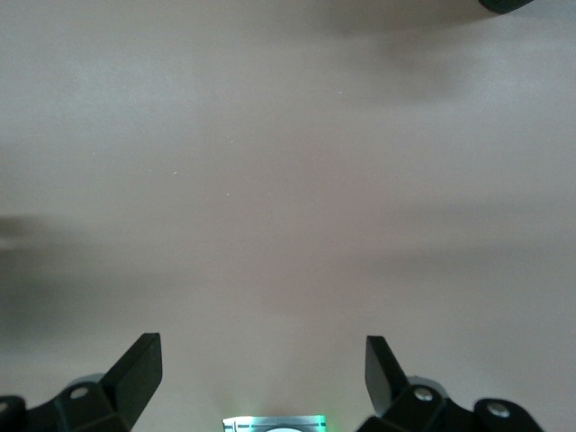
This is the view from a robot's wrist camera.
Find the depth of the spot at pixel (106, 227). Tell me briefly.
Answer:
57.8 cm or so.
how far away is the spot at pixel (238, 184) from the camera in this shot
Answer in a sentence.
Answer:
The spot at pixel (238, 184) sits about 55.6 cm away.
What's the camera depth reading for the spot at pixel (124, 298)? Tell me briefly.
Answer:
Estimated at 61.1 cm.
